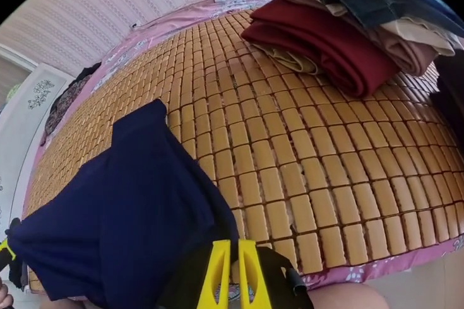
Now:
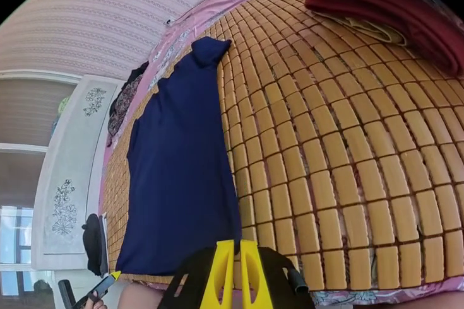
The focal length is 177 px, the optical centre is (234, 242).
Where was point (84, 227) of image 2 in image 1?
[7, 232]
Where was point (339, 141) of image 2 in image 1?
[228, 157]
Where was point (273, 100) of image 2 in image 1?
[185, 120]
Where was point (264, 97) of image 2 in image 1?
[179, 116]
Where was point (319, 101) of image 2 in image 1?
[221, 122]
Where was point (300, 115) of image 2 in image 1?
[203, 134]
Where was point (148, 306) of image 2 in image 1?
out of view
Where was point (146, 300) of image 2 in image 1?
out of view
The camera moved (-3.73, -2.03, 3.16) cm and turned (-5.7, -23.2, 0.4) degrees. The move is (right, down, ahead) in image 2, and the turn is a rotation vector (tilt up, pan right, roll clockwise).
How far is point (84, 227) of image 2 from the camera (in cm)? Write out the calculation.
Match in image 1: (7, 232)
Lens distortion: too large to triangulate
Estimated depth: about 84.3 cm
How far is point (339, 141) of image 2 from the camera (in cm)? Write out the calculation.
Match in image 1: (228, 157)
Lens distortion: too large to triangulate
Estimated depth: about 14.6 cm
